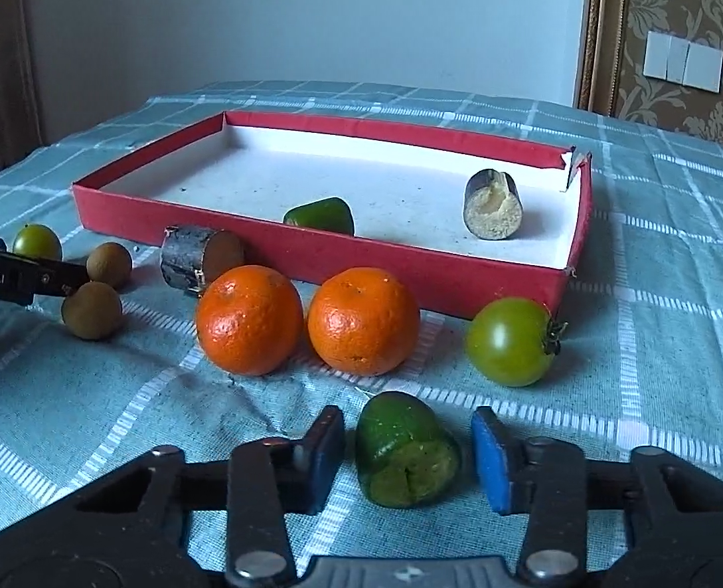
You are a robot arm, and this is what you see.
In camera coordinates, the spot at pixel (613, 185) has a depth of 37.8 centimetres.
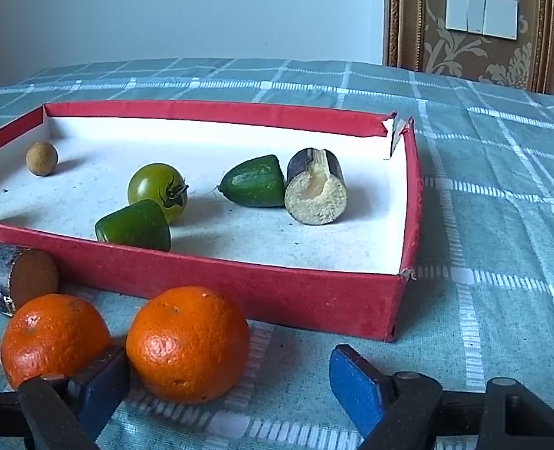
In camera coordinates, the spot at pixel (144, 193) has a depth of 23.1 centimetres.
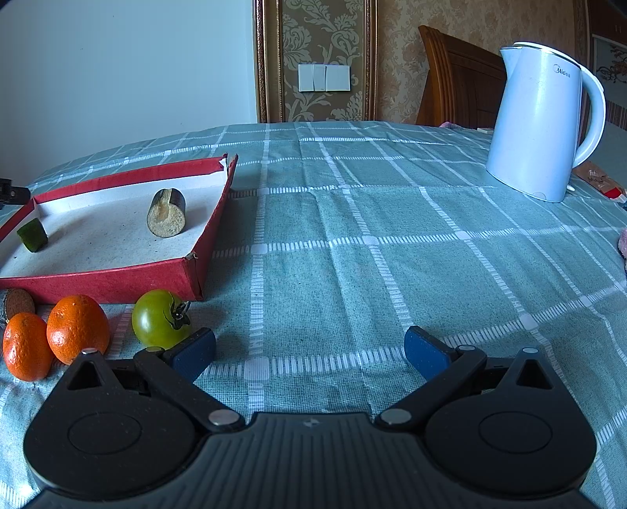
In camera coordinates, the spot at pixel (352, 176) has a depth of 34.2 centimetres.
